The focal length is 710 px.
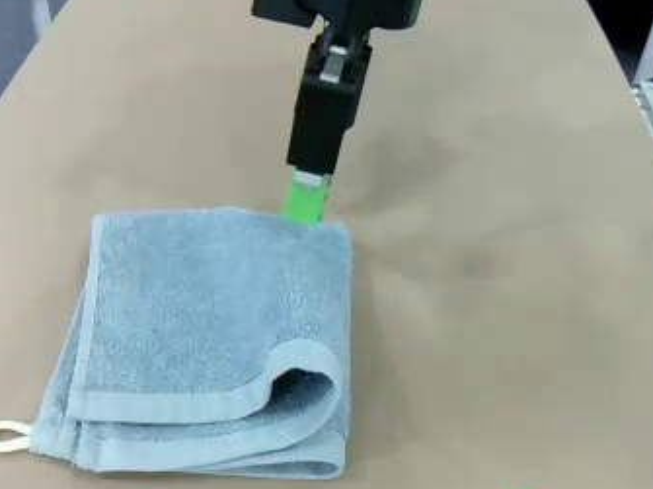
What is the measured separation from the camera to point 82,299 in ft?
1.40

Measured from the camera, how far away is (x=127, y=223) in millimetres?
474

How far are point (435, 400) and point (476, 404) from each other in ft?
0.08

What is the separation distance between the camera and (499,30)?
2.340 feet

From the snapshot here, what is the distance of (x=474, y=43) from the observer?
689mm

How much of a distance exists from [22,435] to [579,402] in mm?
332

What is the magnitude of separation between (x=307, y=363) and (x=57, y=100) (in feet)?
1.24

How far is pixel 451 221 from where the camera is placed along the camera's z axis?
1.656 ft

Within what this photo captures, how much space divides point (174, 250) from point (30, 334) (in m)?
0.11

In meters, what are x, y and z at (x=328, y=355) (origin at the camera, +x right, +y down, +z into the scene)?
(0.001, 0.059, 0.377)

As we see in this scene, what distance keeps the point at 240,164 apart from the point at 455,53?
26.5cm

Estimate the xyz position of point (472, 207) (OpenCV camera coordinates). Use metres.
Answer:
(0.108, -0.029, 0.517)

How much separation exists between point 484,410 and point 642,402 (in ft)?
0.34

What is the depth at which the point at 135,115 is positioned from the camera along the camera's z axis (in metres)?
0.58

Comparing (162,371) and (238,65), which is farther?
(238,65)

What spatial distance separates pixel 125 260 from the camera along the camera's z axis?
0.45m

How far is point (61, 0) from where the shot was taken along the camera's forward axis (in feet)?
8.70

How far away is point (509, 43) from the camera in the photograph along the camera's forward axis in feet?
2.28

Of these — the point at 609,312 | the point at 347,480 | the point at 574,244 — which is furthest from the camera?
the point at 574,244

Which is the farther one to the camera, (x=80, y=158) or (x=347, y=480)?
(x=80, y=158)

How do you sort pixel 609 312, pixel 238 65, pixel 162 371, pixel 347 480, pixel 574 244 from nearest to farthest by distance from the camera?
pixel 347 480, pixel 162 371, pixel 609 312, pixel 574 244, pixel 238 65

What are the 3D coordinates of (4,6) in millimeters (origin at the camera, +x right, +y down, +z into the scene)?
(-1331, -1027, 2650)

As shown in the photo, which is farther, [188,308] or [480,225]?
[480,225]
